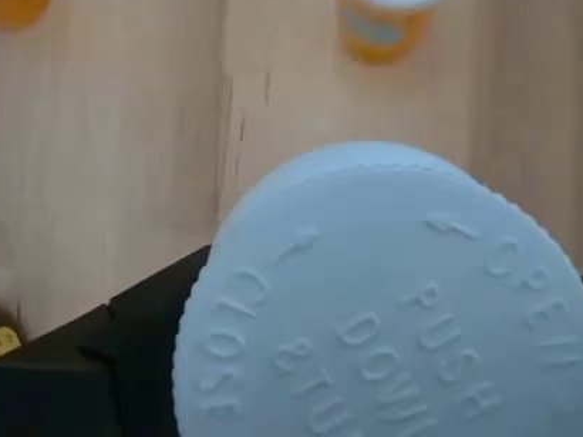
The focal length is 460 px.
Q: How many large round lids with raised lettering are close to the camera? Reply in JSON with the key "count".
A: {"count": 1}
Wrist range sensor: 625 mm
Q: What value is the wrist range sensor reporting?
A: The wrist range sensor is reporting 625 mm.
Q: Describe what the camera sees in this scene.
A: A large, pale round cap with raised lettering and a ridged edge fills the lower right of the view, with a black object beside it. Behind it is a light wooden surface with a blurry orange container with a pale top near the upper edge. Parts of an orange object and a yellowish object show at the left edge.
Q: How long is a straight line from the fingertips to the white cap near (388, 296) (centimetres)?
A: About 4.9 cm.
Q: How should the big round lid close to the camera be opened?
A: Push it down while turning it in the direction of the arrow marked for opening.
